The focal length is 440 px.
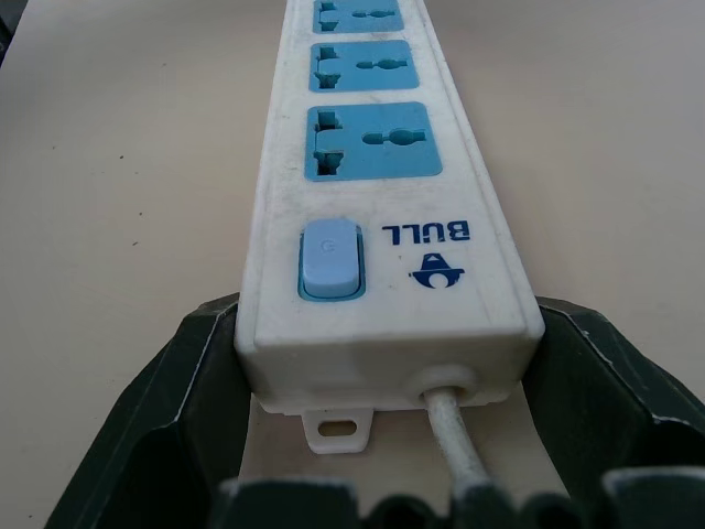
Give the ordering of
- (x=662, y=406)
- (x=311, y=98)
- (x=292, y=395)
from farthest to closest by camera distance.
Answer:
(x=311, y=98) > (x=292, y=395) > (x=662, y=406)

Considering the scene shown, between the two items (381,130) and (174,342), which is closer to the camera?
(174,342)

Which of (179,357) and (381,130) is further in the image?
(381,130)

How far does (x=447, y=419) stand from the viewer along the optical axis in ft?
0.251

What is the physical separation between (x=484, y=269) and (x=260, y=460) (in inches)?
2.51

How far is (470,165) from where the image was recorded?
98 mm

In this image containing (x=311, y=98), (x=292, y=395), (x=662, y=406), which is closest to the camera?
(x=662, y=406)

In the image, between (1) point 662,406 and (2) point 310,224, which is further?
(2) point 310,224

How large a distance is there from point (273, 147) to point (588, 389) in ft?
0.267

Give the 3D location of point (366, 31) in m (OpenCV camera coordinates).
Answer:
(0.006, -0.075, 0.140)

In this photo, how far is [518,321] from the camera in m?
0.072

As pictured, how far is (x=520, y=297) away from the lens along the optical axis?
0.075 m

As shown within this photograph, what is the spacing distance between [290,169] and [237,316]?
38 mm

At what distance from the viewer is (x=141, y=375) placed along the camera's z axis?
0.064m

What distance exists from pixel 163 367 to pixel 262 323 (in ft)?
0.055

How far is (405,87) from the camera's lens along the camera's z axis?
0.118 meters

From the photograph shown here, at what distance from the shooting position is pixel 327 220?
84 mm

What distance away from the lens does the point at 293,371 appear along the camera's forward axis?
0.076 m

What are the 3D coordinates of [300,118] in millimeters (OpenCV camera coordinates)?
(-12, -37, 110)

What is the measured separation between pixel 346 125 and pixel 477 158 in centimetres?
3.3

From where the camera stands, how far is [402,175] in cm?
9.6

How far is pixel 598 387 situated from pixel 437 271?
31mm

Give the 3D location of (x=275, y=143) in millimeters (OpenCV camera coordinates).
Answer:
(-17, -29, 105)
